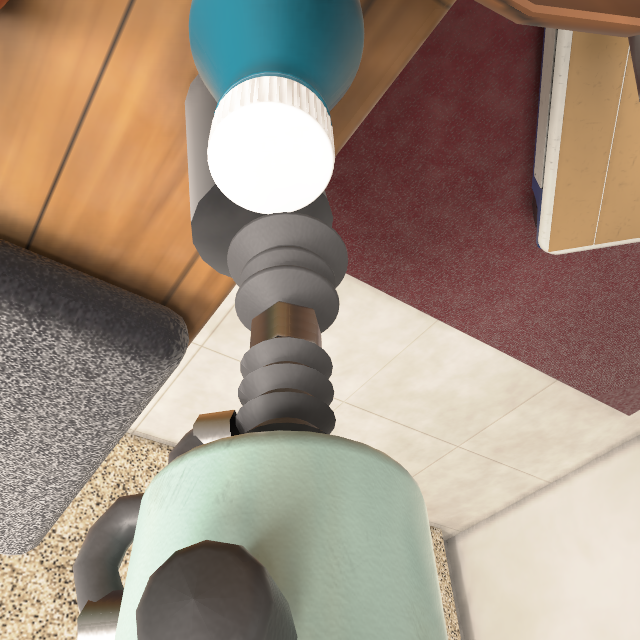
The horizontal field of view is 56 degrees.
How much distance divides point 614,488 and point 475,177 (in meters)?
1.392

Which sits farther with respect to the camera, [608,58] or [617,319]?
[617,319]

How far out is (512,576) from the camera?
2.320 meters

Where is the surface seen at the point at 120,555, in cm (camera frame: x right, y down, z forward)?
(-2.9, 3.4, 8.6)

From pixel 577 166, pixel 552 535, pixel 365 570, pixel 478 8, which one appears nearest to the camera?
pixel 365 570

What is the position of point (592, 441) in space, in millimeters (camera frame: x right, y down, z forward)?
(969, 432, 2126)

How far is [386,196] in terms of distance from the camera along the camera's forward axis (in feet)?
4.400

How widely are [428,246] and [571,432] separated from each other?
1.048m

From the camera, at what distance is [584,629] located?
2.006m

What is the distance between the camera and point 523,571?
2.287 meters

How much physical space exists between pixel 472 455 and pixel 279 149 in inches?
84.93

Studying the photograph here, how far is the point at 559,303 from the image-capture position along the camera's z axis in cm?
160.3

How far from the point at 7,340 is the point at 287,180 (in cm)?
35.6

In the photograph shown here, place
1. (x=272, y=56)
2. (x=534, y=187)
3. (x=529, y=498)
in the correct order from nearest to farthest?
(x=272, y=56), (x=534, y=187), (x=529, y=498)

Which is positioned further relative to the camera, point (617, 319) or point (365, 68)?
point (617, 319)

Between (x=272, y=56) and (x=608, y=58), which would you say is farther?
(x=608, y=58)

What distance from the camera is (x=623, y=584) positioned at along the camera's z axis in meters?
1.955

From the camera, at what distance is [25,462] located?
0.556m

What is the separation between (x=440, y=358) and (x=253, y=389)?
1.718 m

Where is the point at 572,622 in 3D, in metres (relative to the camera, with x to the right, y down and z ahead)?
(0.866, 1.037, 2.050)

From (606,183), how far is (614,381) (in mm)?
900

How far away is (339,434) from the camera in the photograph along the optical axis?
6.705ft

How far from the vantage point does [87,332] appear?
17.27 inches
